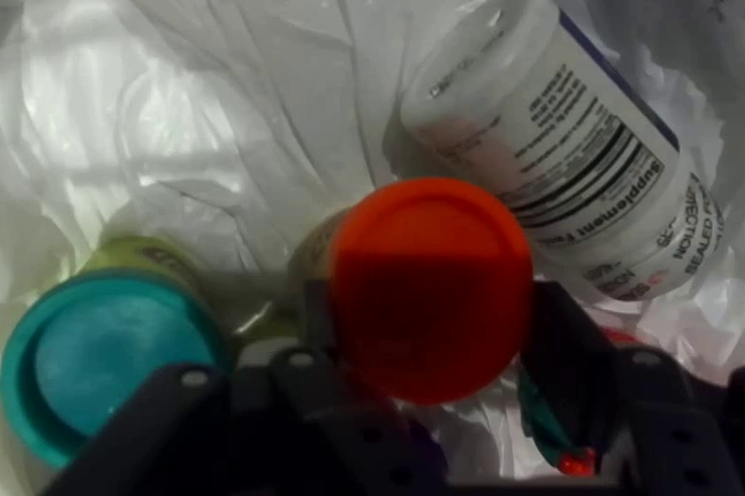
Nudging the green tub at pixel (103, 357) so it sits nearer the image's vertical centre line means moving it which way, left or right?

right

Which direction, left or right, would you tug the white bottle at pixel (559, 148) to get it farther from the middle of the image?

right

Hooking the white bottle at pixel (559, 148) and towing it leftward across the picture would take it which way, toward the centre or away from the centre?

toward the centre

